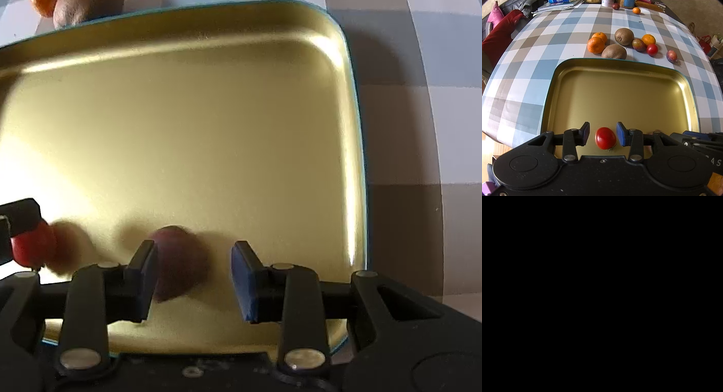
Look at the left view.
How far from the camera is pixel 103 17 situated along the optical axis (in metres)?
0.246

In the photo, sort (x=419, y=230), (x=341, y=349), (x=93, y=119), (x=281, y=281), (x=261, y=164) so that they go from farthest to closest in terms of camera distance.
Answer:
1. (x=93, y=119)
2. (x=261, y=164)
3. (x=419, y=230)
4. (x=341, y=349)
5. (x=281, y=281)

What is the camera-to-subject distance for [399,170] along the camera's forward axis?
0.214 m

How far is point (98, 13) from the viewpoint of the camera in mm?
243

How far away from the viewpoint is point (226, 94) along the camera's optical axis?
9.55 inches

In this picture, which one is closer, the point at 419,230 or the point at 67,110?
the point at 419,230

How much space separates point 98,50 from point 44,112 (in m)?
0.065

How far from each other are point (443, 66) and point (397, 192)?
9.7 centimetres

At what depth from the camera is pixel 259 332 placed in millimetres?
204

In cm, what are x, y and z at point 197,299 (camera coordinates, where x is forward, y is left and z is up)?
(21.4, 2.4, -6.0)

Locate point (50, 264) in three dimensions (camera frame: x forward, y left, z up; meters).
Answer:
(0.233, 0.127, -0.049)

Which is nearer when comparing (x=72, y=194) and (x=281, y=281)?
(x=281, y=281)

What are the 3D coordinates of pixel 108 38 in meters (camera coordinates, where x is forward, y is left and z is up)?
(0.250, 0.095, 0.115)

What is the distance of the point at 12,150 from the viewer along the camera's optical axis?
0.261 meters

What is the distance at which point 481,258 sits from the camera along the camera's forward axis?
0.192 m

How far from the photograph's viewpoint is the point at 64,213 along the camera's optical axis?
0.241 m

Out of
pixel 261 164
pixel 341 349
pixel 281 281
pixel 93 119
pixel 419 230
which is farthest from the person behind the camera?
pixel 93 119

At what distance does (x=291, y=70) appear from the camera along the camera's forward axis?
9.41 inches

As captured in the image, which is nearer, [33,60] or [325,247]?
[325,247]

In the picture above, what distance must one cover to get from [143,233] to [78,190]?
2.32 inches

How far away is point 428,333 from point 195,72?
226mm

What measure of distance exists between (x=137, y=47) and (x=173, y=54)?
0.028 m

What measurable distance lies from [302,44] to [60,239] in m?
0.210
